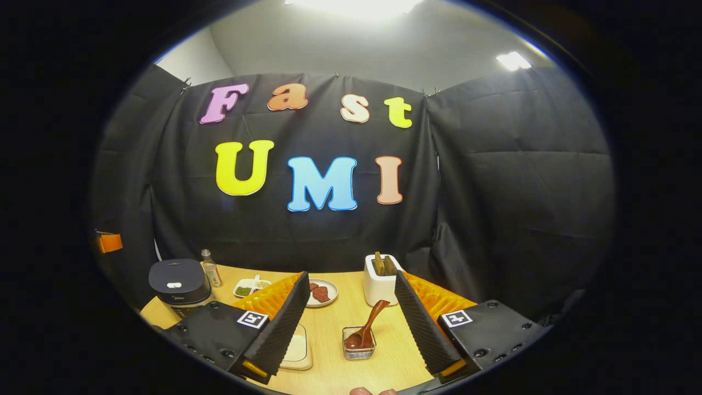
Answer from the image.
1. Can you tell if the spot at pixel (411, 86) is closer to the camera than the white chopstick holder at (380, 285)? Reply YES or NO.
NO
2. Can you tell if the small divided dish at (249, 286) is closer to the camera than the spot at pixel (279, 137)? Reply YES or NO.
YES
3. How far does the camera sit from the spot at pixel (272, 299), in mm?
It's roughly 89 millimetres from the lens.
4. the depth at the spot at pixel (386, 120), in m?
The depth is 1.040 metres.
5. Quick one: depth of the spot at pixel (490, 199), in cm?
Somewhere near 69.0 centimetres.
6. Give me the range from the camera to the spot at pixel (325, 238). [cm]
90.9 centimetres.
